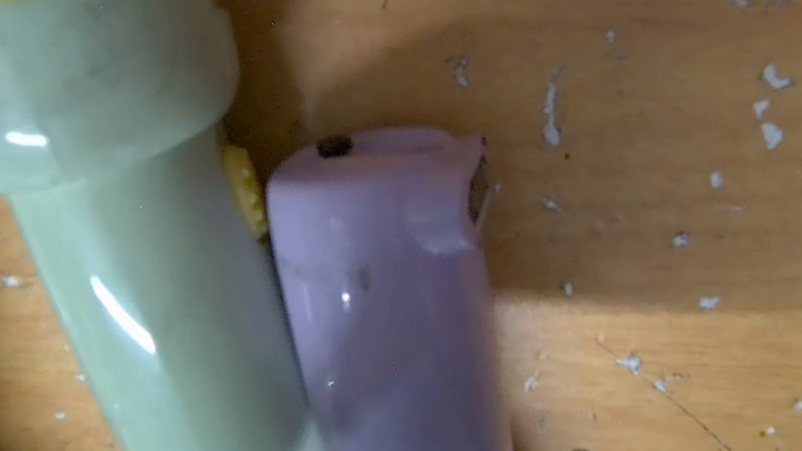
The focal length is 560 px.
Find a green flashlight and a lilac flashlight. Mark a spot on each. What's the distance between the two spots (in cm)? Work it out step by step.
Green flashlight: pixel (126, 263), depth ≈ 8.3 cm
Lilac flashlight: pixel (383, 279), depth ≈ 8.5 cm
Offset across the image ≈ 3.9 cm
Depth offset = 8.5 − 8.3 = 0.2 cm
Distance = √(offset across the image² + depth offset²) = √(3.9² + 0.2²) = 3.9 cm
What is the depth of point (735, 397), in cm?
12.8
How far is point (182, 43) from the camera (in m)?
0.078
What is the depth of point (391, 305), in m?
0.086
